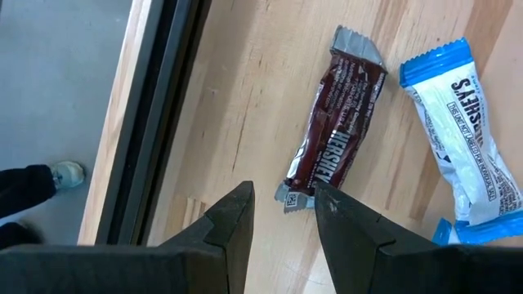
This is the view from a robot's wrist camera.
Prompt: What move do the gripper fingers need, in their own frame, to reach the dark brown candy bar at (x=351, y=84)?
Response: Looks like 3.0 cm to the right, 4.2 cm up and 2.7 cm forward.

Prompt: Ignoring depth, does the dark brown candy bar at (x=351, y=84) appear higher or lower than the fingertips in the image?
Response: The dark brown candy bar at (x=351, y=84) is higher in the image.

